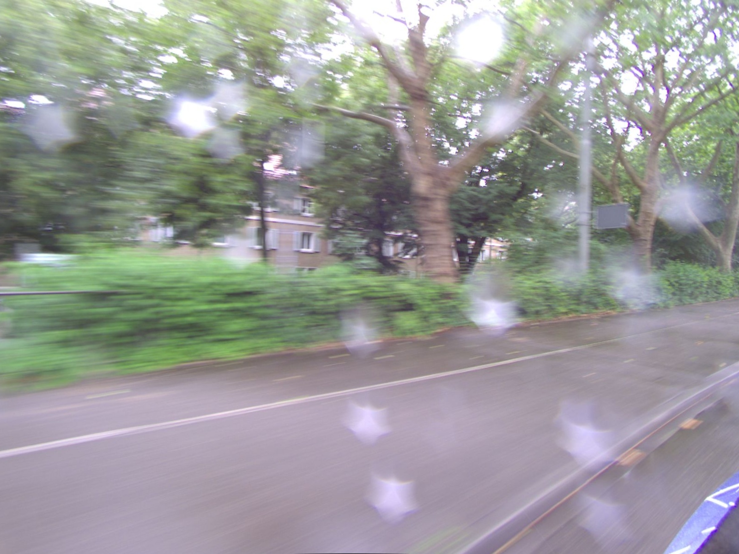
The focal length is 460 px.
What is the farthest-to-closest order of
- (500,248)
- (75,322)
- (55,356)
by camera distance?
(500,248), (75,322), (55,356)

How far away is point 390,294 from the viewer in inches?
368

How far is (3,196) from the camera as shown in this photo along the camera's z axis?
1413 cm

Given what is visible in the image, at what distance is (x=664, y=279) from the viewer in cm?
1717

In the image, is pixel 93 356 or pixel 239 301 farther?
pixel 239 301

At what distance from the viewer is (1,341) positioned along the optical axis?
505 cm

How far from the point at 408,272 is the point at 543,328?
3365mm

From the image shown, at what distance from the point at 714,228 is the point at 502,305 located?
24.5 m

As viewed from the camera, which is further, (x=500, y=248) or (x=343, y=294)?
(x=500, y=248)

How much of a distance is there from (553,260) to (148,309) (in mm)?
13430

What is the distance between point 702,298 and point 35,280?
23701 millimetres

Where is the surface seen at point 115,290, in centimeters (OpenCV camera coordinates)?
(-328, 16, 582)

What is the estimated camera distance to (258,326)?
23.2 ft

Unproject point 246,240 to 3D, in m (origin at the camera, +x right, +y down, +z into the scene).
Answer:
(-9.60, -2.74, 35.47)

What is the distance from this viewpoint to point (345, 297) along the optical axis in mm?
7918

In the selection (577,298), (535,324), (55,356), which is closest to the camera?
(55,356)

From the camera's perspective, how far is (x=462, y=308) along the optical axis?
10.1 metres

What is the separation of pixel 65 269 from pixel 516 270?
37.3 ft

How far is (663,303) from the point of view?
55.5ft

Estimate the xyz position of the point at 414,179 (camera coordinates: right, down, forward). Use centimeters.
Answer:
(109, -232, 1133)

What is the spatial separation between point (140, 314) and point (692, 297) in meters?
20.6

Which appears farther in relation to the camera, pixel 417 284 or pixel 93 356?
pixel 417 284

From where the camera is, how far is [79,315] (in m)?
5.60
